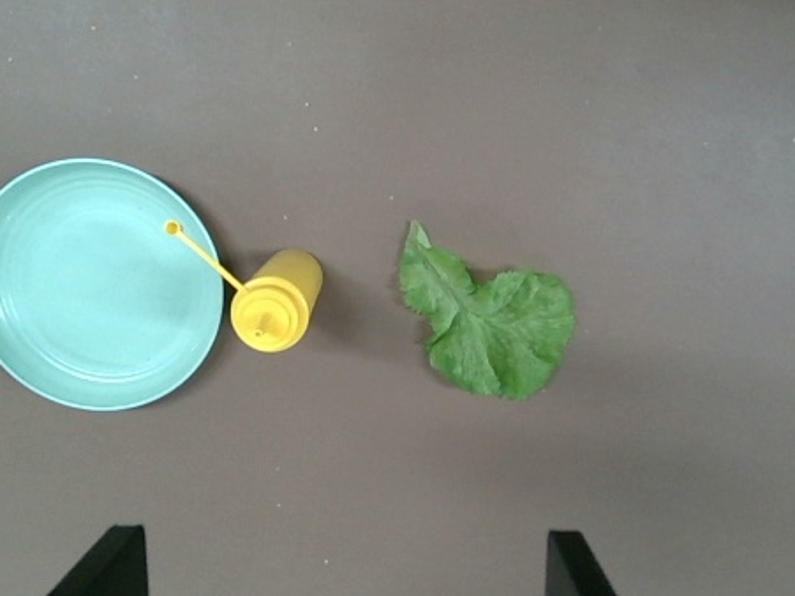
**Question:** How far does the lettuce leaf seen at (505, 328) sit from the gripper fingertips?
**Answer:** 0.41 meters

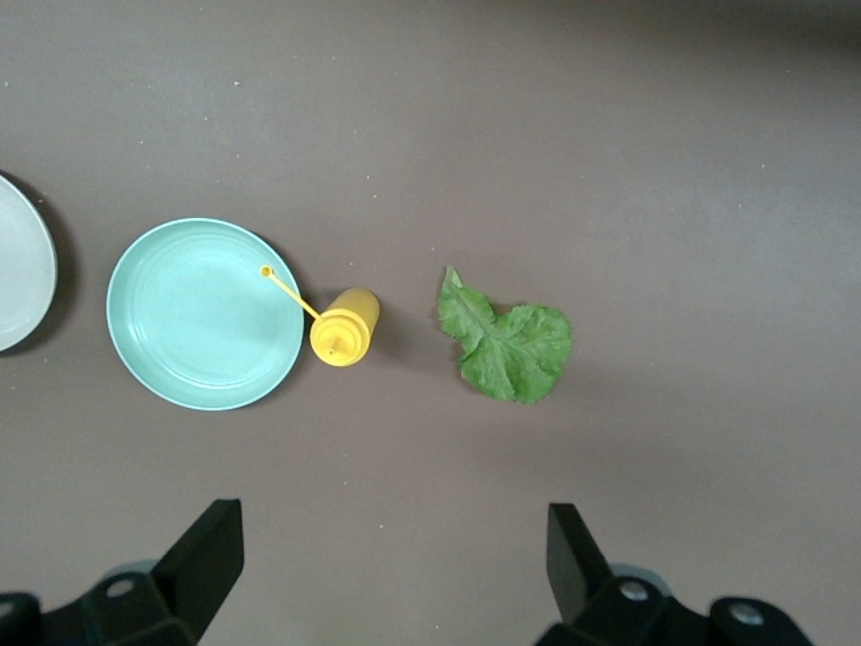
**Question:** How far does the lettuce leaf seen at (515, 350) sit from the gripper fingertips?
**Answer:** 0.41 meters

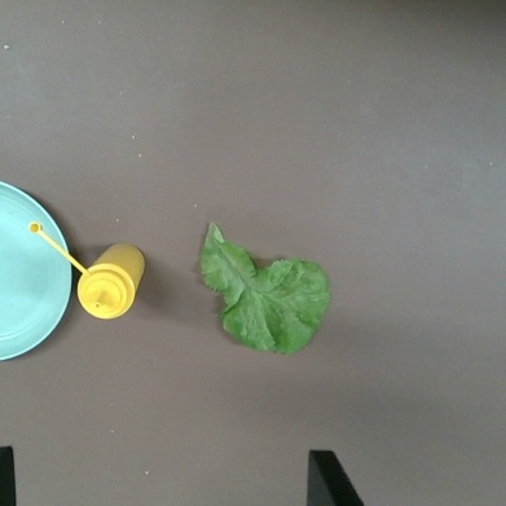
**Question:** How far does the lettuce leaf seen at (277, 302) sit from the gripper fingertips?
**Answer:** 0.41 meters

